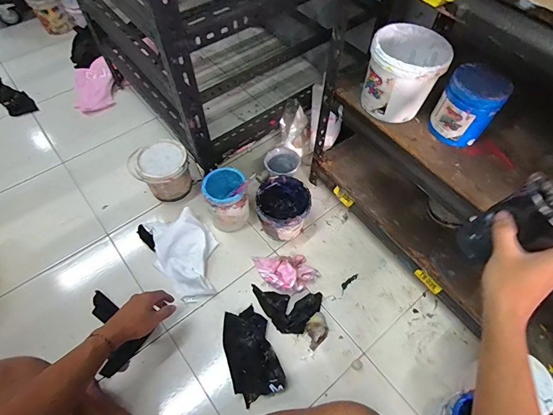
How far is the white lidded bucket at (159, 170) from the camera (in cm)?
88.4
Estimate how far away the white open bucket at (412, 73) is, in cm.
60.0
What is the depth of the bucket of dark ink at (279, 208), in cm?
85.0
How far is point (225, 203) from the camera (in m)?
0.78
